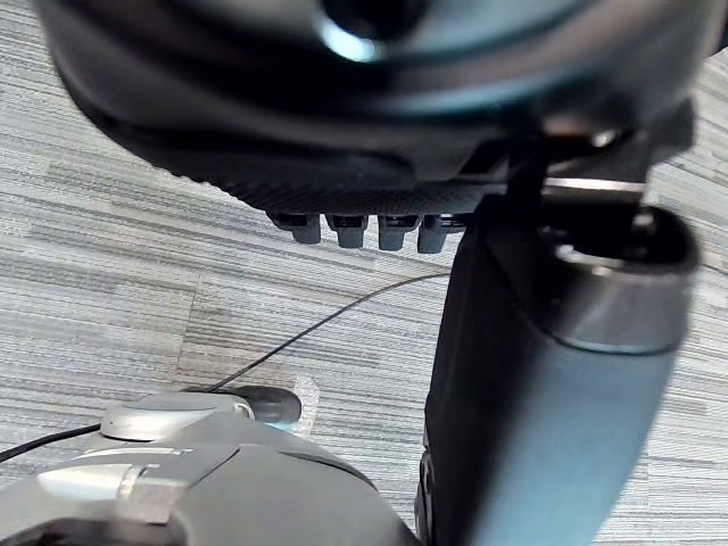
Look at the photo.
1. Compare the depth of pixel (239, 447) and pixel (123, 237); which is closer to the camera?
Pixel (239, 447) is the nearer one.
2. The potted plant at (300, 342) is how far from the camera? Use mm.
I don't see any potted plant in this image.
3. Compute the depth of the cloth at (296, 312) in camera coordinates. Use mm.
No cloth in view, so I can't say.
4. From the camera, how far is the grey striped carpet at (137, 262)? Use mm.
Around 536 millimetres.
